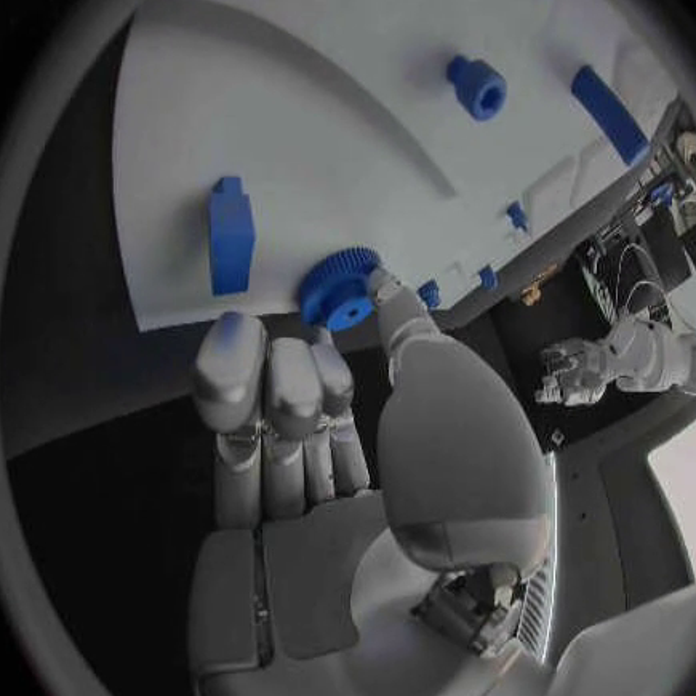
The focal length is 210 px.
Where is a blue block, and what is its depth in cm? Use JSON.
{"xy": [231, 232], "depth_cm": 4.5}
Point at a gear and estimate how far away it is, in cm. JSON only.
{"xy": [335, 285], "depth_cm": 11.7}
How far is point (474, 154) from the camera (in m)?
0.082
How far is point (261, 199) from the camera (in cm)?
6.4
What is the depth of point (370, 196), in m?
0.088
